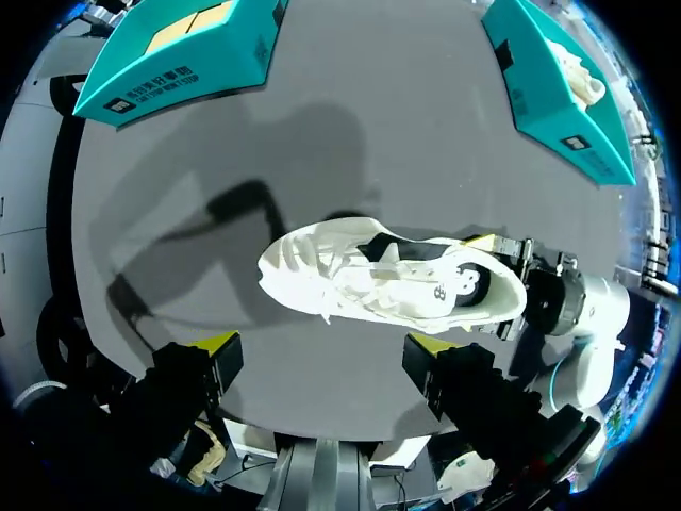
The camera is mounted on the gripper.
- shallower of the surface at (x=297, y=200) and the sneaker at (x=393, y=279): sneaker at (x=393, y=279)
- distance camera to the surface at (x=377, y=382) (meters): 0.314
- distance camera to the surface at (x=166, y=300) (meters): 0.305
